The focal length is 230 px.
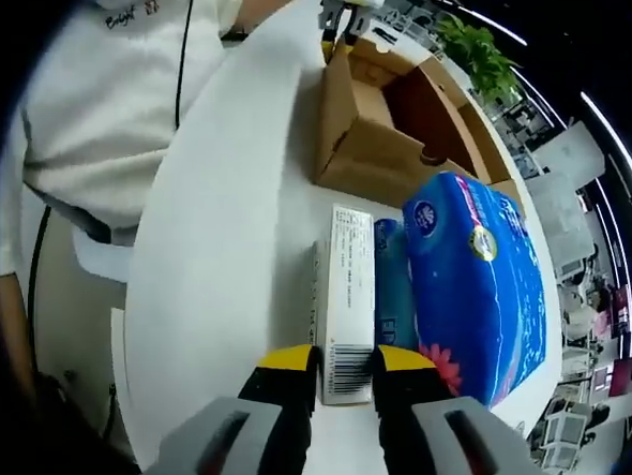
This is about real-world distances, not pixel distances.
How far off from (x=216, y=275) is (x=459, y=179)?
0.587 feet

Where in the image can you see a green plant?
(480, 54)

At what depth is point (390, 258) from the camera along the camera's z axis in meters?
0.16

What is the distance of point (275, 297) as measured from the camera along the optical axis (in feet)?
0.56

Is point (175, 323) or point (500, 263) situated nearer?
point (500, 263)

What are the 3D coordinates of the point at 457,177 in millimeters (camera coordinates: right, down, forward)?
(83, -37, 111)

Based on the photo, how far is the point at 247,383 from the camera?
7.2 cm

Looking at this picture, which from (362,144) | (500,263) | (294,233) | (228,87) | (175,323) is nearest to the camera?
(500,263)

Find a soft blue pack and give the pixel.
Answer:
[480,273]

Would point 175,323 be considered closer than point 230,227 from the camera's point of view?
Yes

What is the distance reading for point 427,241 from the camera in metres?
0.12

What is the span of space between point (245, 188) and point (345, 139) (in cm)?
9.7

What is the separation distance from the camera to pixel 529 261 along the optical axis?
3.89 inches

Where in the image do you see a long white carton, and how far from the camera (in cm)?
(346, 290), 11.2 cm

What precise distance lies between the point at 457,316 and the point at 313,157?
0.21 meters

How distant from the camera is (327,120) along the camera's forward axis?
225 millimetres

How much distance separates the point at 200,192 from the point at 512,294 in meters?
0.24

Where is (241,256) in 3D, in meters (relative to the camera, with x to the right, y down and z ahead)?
(-0.059, 0.015, 0.173)

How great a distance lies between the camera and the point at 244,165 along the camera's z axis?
0.672 feet

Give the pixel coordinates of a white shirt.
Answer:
[116,113]

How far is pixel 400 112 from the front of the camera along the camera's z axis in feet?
1.08
